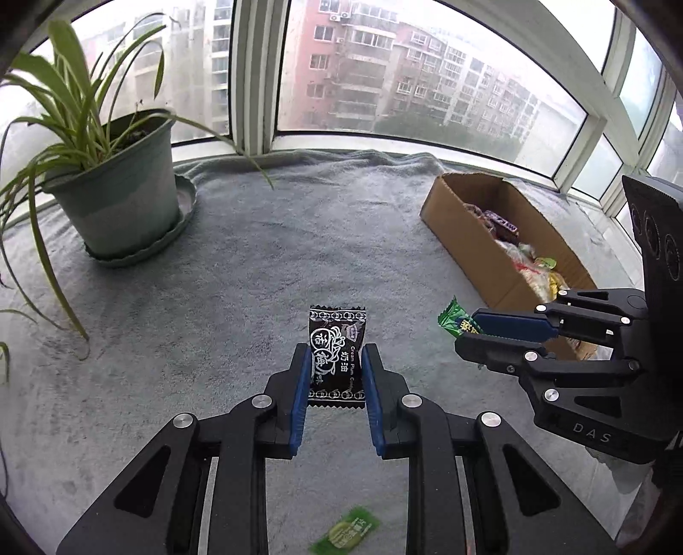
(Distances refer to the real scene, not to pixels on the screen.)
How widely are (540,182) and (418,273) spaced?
65.0 cm

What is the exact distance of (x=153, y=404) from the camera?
0.471 ft

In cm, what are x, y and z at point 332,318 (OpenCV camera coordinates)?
(-0.2, 1.7, 13.0)

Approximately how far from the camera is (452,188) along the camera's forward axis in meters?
0.299

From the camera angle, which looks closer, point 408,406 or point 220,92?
point 408,406

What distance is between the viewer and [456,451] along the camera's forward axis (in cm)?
6.1

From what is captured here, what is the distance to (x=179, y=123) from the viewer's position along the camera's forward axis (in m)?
0.288

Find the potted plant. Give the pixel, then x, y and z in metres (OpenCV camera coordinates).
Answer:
(124, 201), at (-0.179, -0.069, 0.159)

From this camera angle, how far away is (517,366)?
113 mm

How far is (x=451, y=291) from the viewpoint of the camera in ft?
0.827

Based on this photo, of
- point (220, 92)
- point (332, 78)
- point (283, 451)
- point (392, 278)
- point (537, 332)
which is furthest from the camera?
point (332, 78)

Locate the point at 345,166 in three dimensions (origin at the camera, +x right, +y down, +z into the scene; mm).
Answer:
(12, -170, 356)

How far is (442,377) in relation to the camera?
0.640 feet

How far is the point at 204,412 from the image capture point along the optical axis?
151 millimetres

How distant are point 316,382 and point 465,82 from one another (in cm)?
53.3

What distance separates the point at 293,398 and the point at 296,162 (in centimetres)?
34.2

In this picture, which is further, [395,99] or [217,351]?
[395,99]

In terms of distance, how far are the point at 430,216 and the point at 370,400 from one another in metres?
0.261
